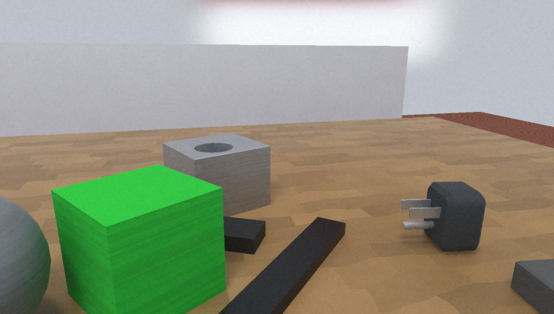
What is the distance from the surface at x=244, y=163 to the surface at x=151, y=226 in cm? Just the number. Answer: 12.4
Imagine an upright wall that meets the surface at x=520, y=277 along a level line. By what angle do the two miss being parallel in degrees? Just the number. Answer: 0
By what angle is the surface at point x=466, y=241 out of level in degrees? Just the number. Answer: 90
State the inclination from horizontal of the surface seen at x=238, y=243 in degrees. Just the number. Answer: 90
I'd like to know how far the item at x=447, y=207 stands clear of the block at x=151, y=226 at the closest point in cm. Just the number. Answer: 11.0
